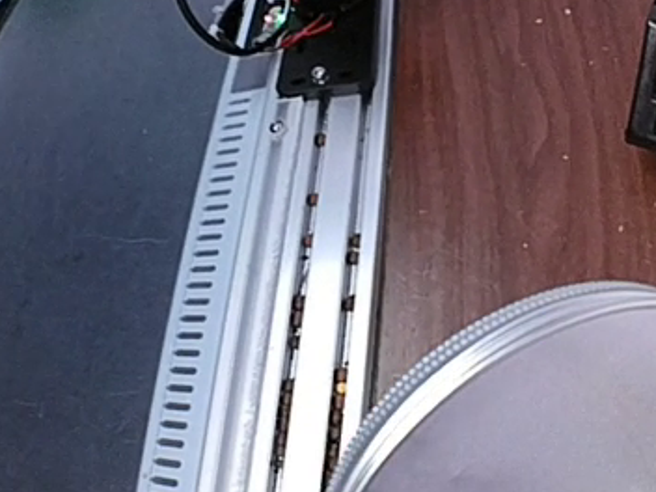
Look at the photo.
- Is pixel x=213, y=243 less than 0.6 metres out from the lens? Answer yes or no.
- Yes
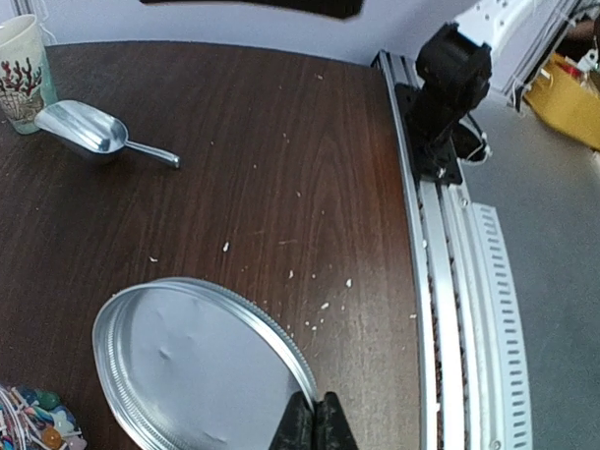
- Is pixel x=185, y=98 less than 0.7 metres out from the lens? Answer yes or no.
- Yes
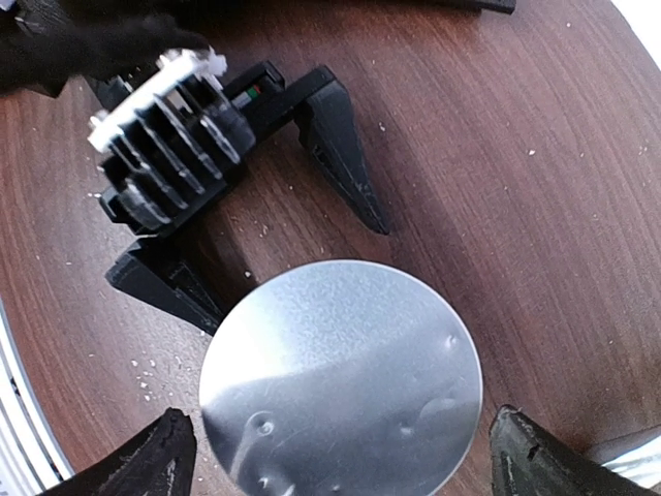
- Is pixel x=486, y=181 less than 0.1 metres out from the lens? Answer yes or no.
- No
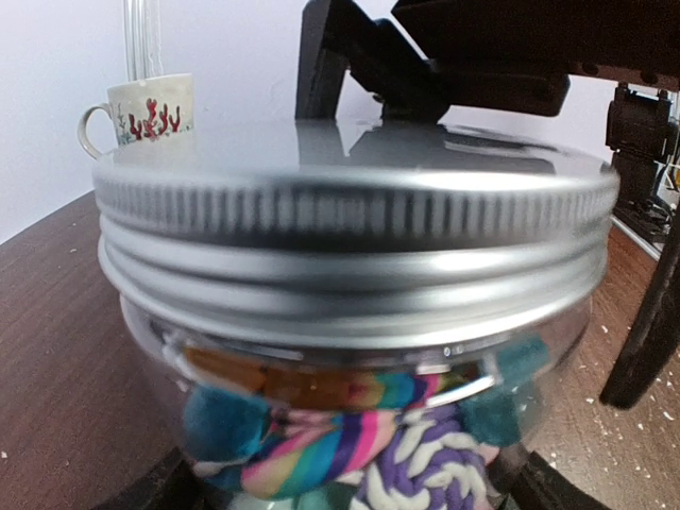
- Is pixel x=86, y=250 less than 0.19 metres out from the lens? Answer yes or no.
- No
